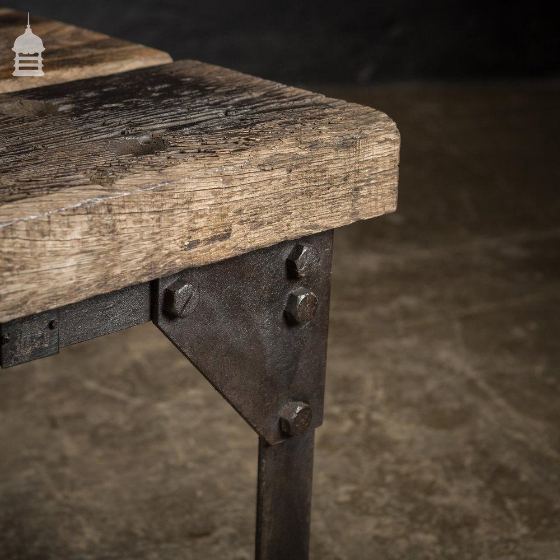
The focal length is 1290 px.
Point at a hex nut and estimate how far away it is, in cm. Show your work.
Pixel: (301, 306)
Opposite edges: (293, 323), (308, 289)
Apparent span = sqrt((308 - 293)**2 + (323 - 289)**2) = 37 px
True span ~ 2.2 cm
Distance = focal length * true span / apparent span = 1290 * 2.2 / 37 = 76.7 cm
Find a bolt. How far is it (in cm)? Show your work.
Pixel: (180, 298)
Opposite edges: (169, 314), (191, 284)
Apparent span = sqrt((191 - 169)**2 + (314 - 284)**2) = 37 px
True span ~ 2.0 cm
Distance = focal length * true span / apparent span = 1290 * 2.0 / 37 = 69.7 cm
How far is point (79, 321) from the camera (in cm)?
66.7
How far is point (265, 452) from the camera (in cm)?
79.4
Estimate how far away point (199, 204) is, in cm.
65.8
